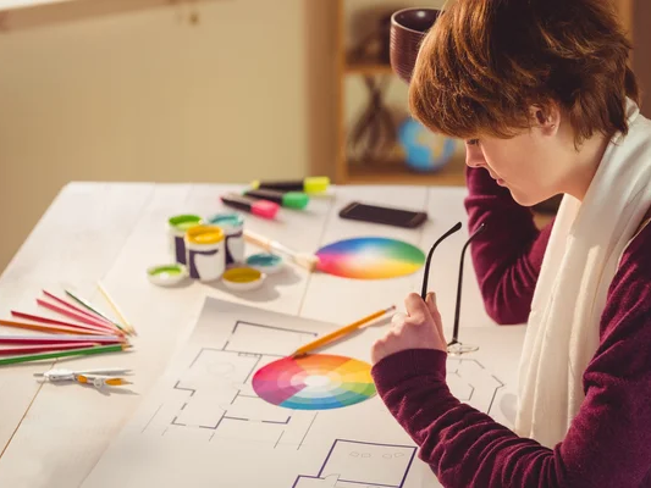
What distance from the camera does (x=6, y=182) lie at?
286cm

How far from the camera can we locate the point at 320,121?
10.5 feet

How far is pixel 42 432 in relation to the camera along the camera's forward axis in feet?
3.91

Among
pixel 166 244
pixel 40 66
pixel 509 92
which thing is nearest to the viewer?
pixel 509 92

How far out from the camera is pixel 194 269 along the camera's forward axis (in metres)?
1.56

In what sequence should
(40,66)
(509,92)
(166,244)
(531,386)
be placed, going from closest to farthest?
(509,92) < (531,386) < (166,244) < (40,66)

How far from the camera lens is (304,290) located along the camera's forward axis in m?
1.53

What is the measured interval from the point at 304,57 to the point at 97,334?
1880 mm

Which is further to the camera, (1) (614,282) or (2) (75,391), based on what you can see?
(2) (75,391)

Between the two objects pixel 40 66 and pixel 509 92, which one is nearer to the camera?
pixel 509 92

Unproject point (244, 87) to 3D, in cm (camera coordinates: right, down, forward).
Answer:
(-24, -47, 314)

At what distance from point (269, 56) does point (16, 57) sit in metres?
0.74

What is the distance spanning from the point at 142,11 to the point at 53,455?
2.01 meters

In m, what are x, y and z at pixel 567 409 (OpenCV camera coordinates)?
(0.26, 0.18, 1.14)

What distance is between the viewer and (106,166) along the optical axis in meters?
3.03

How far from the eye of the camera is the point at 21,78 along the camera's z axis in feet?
9.15

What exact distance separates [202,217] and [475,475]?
2.86 ft

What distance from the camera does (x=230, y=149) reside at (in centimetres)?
319

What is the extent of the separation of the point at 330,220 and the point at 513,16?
2.87 ft

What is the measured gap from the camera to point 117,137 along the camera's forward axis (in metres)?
3.02

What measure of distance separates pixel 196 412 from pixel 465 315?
430 mm

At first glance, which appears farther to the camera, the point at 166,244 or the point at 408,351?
the point at 166,244

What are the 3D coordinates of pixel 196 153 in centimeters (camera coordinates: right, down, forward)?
(-39, -27, 316)
